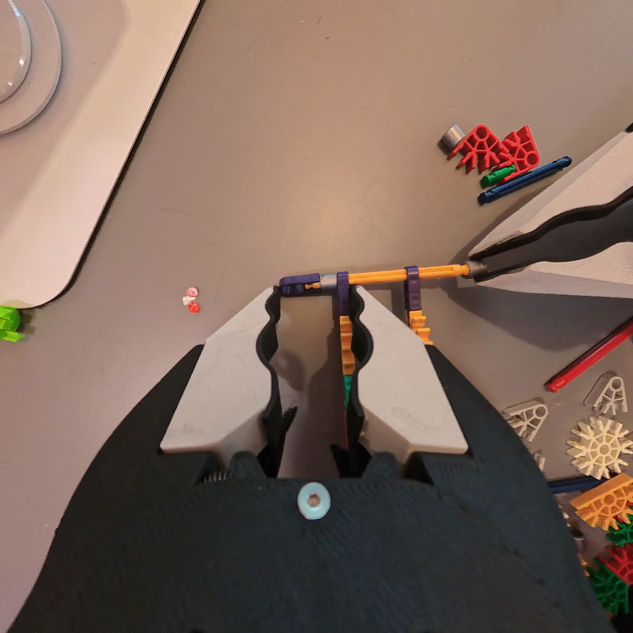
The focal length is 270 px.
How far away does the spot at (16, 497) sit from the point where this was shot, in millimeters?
152 mm

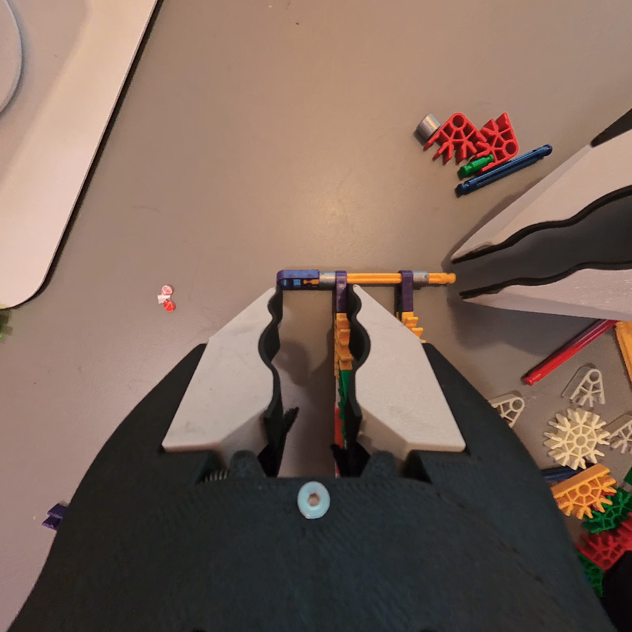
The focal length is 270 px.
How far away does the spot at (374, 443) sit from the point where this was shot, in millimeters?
69 mm

